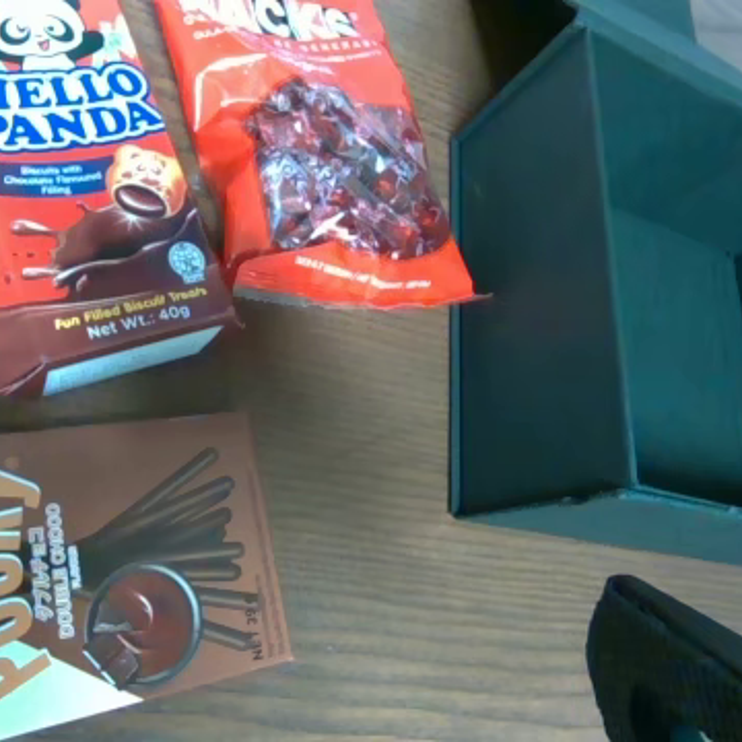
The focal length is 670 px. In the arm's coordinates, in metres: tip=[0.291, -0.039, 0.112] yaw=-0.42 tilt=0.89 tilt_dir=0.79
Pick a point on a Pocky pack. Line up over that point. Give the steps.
Pocky pack: pixel (97, 522)
Where the gripper would land: (126, 612)
Offset right in the picture ≈ -0.011 m
Offset up in the picture ≈ 0.024 m
Picture right, in the arm's axes = (cos(yaw), sin(yaw)) = (cos(-0.42), sin(-0.42)) = (0.913, -0.408)
Picture up, in the arm's axes = (-sin(yaw), cos(yaw)) = (0.408, 0.913)
Move = offset right × picture right + offset up × picture up = -0.011 × (0.913, -0.408) + 0.024 × (0.408, 0.913) = (0.000, 0.026) m
Goal = tip + move = (0.291, -0.039) + (0.000, 0.026) = (0.291, -0.013) m
Length of the move = √(0.000² + 0.026²) = 0.026 m
Already lined up (within 0.02 m)? 0.026 ≥ 0.02, so no
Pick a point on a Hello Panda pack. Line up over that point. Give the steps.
Hello Panda pack: pixel (83, 264)
Where the gripper would land: (126, 612)
Offset right in the picture ≈ -0.024 m
Offset up in the picture ≈ 0.091 m
Picture right, in the arm's axes = (cos(yaw), sin(yaw)) = (cos(-0.42), sin(-0.42)) = (0.913, -0.408)
Picture up, in the arm's axes = (-sin(yaw), cos(yaw)) = (0.408, 0.913)
Move = offset right × picture right + offset up × picture up = -0.024 × (0.913, -0.408) + 0.091 × (0.408, 0.913) = (0.015, 0.093) m
Goal = tip + move = (0.291, -0.039) + (0.015, 0.093) = (0.306, 0.054) m
Length of the move = √(0.015² + 0.093²) = 0.094 m
Already lined up (within 0.02 m)? 0.094 ≥ 0.02, so no
